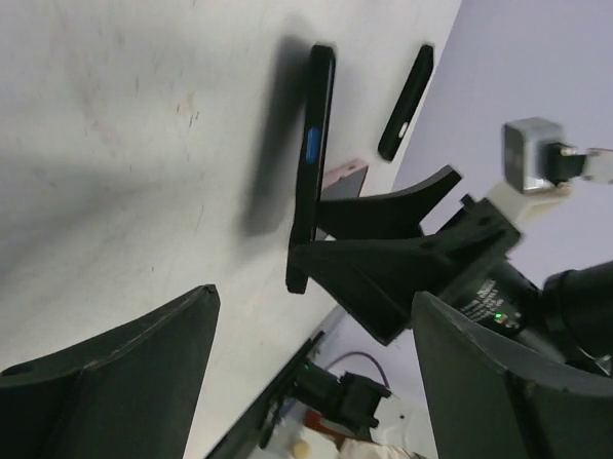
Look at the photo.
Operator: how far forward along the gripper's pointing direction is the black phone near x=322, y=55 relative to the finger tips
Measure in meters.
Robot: around 0.148 m
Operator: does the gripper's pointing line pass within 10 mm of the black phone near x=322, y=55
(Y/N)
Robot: N
